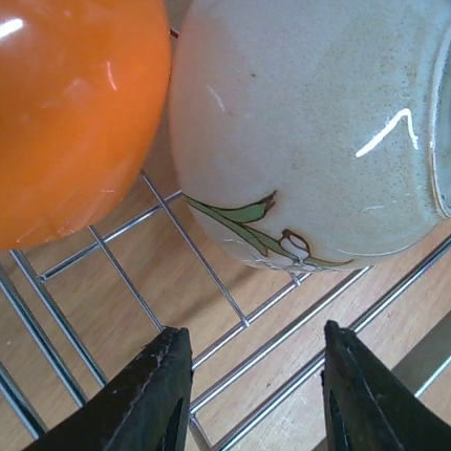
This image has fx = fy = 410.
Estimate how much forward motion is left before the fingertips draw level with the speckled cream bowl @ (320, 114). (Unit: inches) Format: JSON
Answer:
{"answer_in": 1.1}
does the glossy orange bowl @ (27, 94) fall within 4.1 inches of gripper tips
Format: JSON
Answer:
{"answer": true}
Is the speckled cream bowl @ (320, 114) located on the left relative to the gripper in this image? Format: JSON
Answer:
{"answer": false}
